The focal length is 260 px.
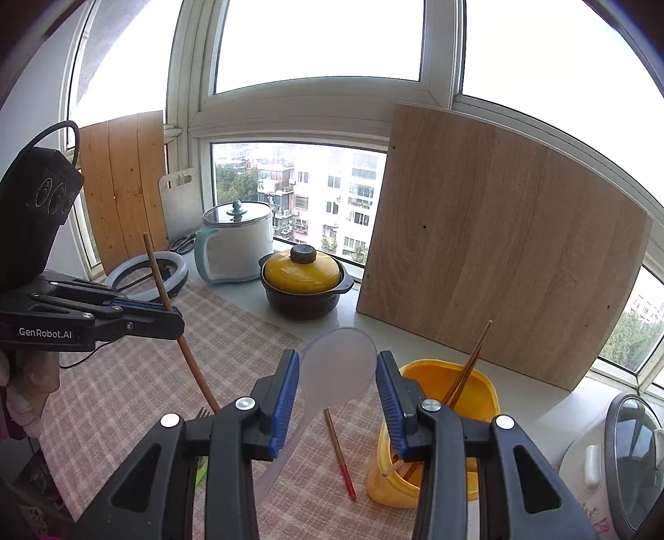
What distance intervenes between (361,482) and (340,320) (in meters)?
0.314

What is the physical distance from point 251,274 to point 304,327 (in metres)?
0.200

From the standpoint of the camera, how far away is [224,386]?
1.144ft

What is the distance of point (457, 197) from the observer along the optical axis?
360 millimetres

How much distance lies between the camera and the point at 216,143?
64.2 centimetres

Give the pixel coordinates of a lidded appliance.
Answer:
(626, 461)

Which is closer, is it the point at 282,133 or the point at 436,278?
the point at 436,278

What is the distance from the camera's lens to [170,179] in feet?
1.994

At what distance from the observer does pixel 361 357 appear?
12.2cm

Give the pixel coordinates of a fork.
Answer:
(202, 413)

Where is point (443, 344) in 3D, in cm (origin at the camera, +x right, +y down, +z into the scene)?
(21.7, 11.0, 46.7)

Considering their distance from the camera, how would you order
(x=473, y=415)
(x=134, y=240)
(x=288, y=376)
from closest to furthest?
(x=288, y=376) < (x=473, y=415) < (x=134, y=240)

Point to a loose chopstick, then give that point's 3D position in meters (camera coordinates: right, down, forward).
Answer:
[339, 452], at (0.006, 0.212, 0.281)

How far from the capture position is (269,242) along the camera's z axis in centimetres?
58.3

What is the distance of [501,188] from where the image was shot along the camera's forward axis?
0.317 metres

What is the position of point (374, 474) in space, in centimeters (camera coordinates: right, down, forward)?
(4.0, 18.8, 20.7)

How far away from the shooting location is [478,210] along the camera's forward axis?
0.351 meters

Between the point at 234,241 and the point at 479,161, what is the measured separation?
1.622 ft

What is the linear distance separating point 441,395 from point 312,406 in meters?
0.203

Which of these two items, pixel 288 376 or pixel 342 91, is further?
pixel 342 91

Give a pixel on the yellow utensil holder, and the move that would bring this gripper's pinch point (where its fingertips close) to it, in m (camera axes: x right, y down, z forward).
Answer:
(452, 398), offset (0.127, 0.083, 0.109)

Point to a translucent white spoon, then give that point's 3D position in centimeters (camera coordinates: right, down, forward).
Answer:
[338, 367], at (0.2, 3.9, 12.2)
